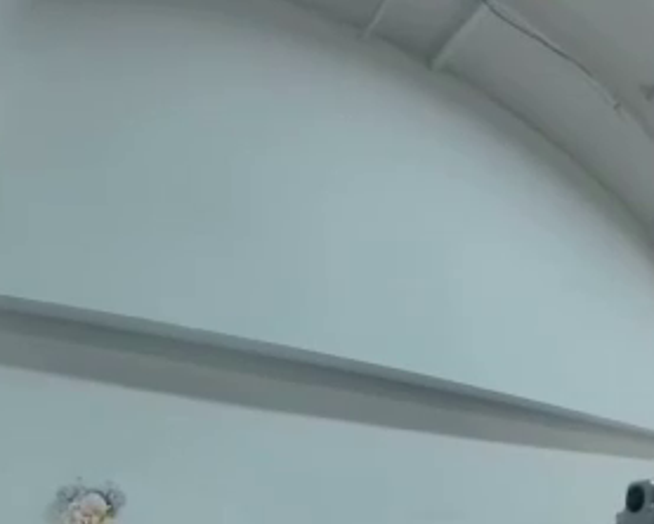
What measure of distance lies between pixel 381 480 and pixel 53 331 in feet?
3.59

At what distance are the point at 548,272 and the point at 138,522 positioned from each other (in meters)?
1.82

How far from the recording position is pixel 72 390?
760mm

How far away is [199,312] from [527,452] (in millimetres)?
1402

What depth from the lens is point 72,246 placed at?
789 mm

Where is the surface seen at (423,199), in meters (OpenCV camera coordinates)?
(0.346, -0.232, 1.347)

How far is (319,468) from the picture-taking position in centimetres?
92.1

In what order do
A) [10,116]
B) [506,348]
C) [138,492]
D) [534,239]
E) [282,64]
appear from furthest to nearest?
[534,239] → [282,64] → [506,348] → [10,116] → [138,492]

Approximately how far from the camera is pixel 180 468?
2.543ft

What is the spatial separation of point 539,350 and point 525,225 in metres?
0.58

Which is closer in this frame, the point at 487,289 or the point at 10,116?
the point at 10,116

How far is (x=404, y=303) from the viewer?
1.10 metres

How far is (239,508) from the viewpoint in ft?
2.56

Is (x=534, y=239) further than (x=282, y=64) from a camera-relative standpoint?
Yes

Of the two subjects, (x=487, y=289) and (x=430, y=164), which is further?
(x=430, y=164)

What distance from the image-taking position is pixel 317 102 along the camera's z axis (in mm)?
1365

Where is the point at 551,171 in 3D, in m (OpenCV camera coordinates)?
(1.240, -0.566, 1.969)

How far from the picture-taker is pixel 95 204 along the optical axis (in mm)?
866

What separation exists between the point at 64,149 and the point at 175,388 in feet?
2.52

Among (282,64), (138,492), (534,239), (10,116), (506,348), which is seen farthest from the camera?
(534,239)

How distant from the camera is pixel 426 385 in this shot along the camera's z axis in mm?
1146

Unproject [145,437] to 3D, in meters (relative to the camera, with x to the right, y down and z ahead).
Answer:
(-0.481, 0.442, 0.778)

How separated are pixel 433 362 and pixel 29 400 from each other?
3.847 ft
